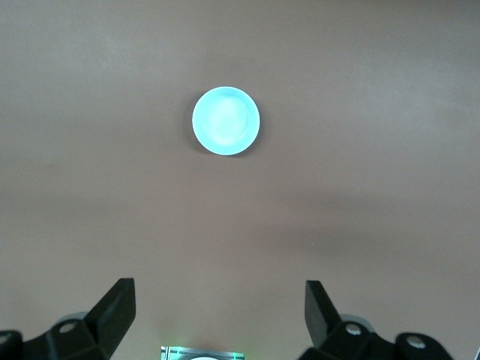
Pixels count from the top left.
Per the wrist feed, pointing the jaws at the blue bowl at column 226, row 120 needs a move up.
Along the gripper's pointing direction, the blue bowl lies ahead of the fingertips by 16.1 inches.
